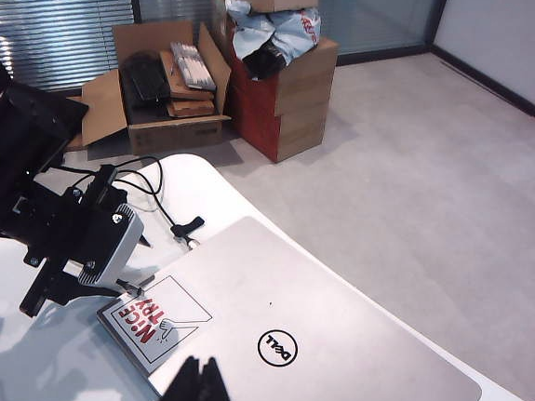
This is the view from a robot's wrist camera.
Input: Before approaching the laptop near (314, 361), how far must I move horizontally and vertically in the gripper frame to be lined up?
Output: 7.5 centimeters to the right / 26.2 centimeters down
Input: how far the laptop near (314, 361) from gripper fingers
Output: approximately 34.8 centimeters
